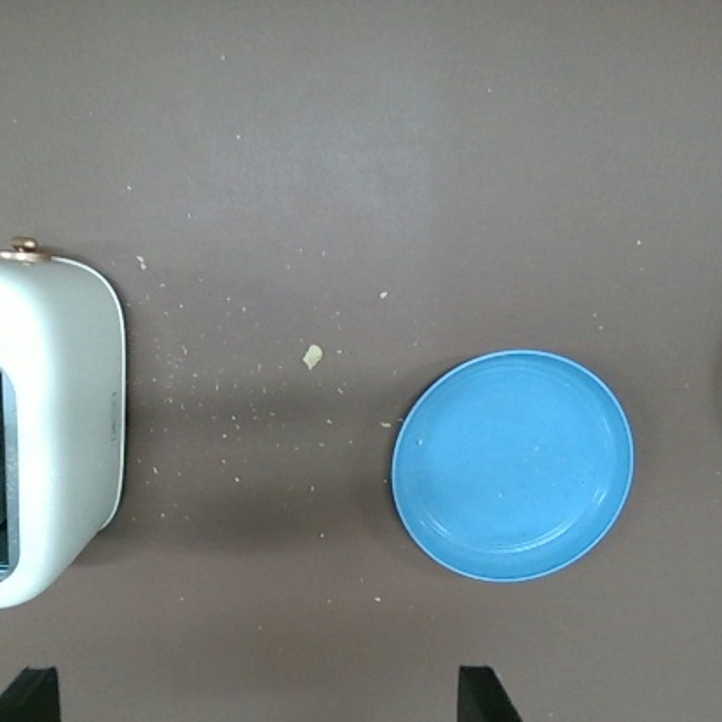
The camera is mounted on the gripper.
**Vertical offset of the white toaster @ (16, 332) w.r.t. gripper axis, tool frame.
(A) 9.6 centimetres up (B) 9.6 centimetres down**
A

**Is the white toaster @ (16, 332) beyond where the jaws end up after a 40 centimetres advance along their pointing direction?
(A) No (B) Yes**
A

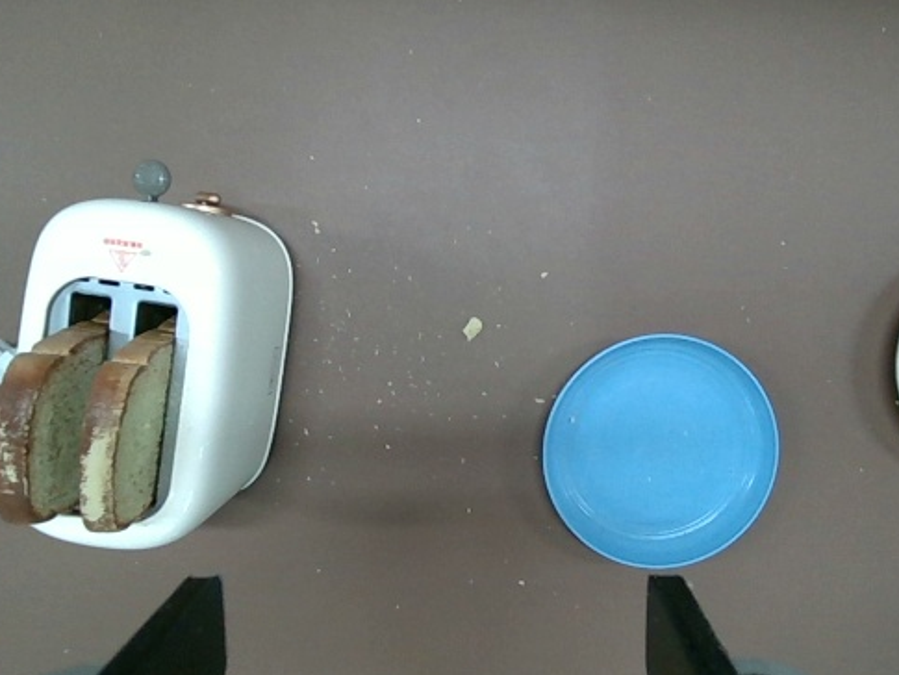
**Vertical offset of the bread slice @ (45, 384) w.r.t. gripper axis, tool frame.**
0.7 centimetres up.

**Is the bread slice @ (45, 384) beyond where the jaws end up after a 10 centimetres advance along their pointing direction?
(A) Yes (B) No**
A

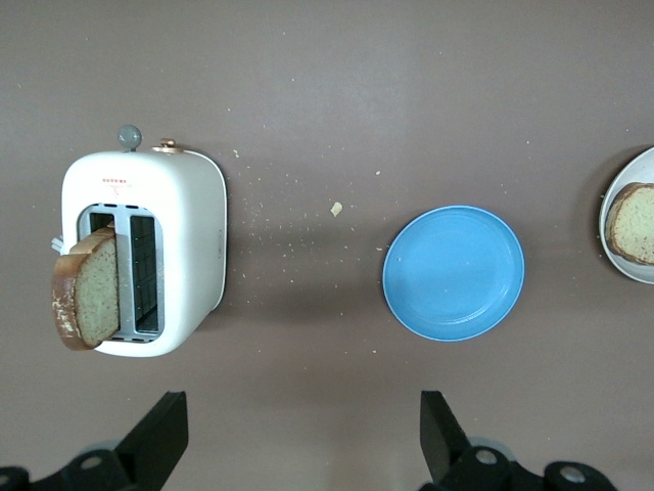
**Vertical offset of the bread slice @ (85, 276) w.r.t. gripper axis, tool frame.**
2.0 centimetres up.

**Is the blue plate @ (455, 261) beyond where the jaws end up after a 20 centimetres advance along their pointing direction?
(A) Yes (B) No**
A

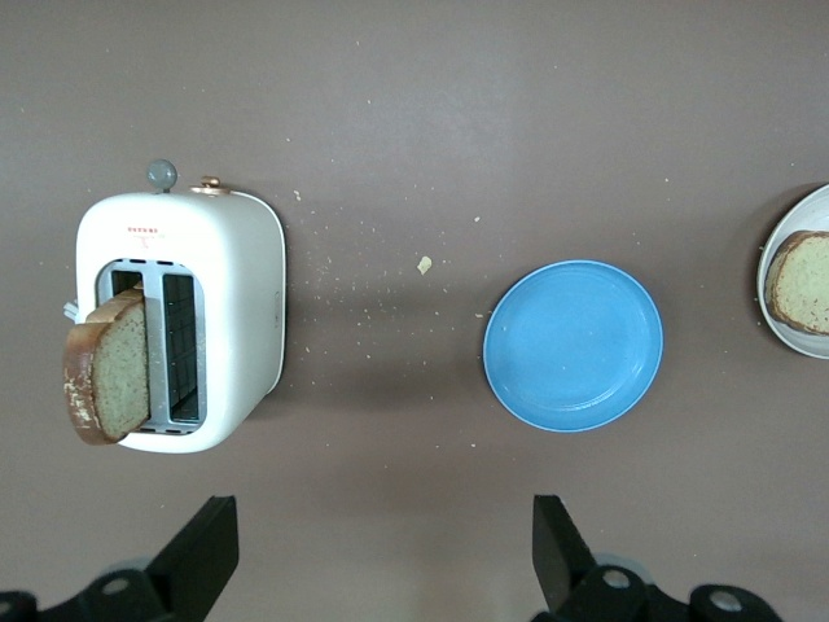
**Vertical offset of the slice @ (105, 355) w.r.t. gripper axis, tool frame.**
1.6 centimetres up.

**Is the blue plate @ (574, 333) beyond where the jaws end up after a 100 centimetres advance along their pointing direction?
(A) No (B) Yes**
A

